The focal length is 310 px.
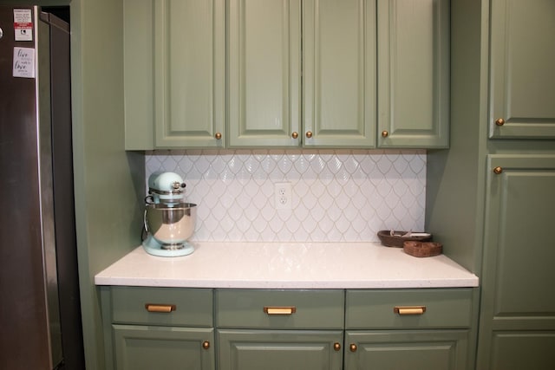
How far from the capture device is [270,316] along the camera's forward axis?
4.06 ft

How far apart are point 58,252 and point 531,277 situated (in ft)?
6.05

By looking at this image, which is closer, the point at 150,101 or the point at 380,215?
the point at 150,101

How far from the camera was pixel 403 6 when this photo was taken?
4.71 ft

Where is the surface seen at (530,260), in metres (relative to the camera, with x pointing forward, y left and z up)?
(1.26, -1.03, -0.31)

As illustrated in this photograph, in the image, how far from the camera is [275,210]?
5.89 feet

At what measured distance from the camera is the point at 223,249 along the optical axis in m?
1.65

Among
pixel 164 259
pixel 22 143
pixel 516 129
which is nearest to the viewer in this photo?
pixel 22 143

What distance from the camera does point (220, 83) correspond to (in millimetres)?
1454

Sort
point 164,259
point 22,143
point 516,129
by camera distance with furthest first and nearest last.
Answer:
point 164,259 → point 516,129 → point 22,143

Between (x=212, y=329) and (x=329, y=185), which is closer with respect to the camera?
(x=212, y=329)

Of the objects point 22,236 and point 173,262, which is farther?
point 173,262

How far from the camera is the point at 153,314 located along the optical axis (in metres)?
1.26

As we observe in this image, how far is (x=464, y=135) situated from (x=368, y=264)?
713 mm

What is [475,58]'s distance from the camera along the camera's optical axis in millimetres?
1269

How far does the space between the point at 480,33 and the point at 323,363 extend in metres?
1.48

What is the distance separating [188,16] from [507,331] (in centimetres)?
198

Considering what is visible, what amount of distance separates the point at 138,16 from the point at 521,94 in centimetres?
171

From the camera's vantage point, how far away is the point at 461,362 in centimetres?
128

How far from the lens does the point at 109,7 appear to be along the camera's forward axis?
134cm

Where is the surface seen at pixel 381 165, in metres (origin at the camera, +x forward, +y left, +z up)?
(1.78, -0.60, 0.12)

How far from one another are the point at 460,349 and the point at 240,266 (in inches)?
38.7

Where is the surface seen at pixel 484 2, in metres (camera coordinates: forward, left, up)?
(1.23, -0.82, 0.73)
